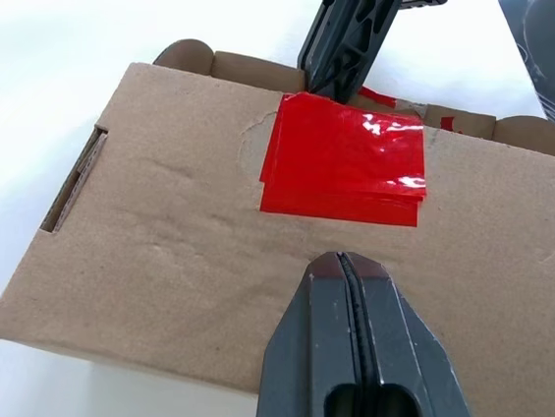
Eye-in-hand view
(1) Relative to the camera, where is the red tape? Axes are x right, y up, z backward; units are mm.
Solution: 8, 23, -117
